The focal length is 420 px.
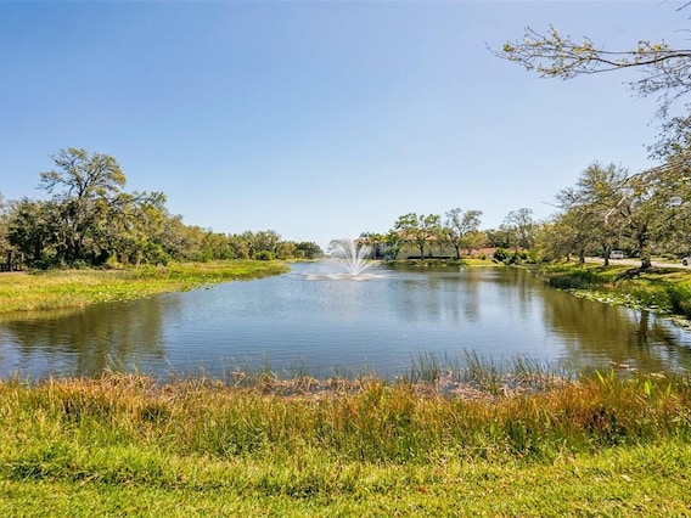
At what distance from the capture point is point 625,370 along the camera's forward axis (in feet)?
37.2

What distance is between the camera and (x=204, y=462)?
526 centimetres

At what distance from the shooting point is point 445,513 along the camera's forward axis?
396 cm

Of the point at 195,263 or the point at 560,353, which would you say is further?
the point at 195,263

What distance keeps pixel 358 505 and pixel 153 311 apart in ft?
69.4

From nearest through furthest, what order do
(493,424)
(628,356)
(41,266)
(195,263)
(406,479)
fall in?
1. (406,479)
2. (493,424)
3. (628,356)
4. (41,266)
5. (195,263)

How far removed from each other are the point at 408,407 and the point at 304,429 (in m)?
1.73

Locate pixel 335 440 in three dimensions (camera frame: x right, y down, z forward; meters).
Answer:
(-0.15, 2.69, 6.15)

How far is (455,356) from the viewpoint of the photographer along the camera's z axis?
12.8 metres

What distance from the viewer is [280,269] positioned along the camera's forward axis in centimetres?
6541

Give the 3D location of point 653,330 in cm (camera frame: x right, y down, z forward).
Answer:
(1219, 282, 1636)

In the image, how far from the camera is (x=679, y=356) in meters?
12.5

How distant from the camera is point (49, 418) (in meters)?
6.64

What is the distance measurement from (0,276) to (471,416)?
39785 millimetres

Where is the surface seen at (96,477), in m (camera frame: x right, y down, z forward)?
(-2.77, 2.44, 4.67)

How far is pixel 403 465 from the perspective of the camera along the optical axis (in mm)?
5356

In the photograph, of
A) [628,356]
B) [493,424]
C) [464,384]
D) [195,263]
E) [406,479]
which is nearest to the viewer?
[406,479]

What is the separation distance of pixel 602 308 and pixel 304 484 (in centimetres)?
2296

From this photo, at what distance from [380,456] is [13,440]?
477 cm

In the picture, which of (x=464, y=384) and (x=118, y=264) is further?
(x=118, y=264)

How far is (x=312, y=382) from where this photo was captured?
9.83 m

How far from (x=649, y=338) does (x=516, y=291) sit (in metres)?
17.2

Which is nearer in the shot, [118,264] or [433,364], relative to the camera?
[433,364]
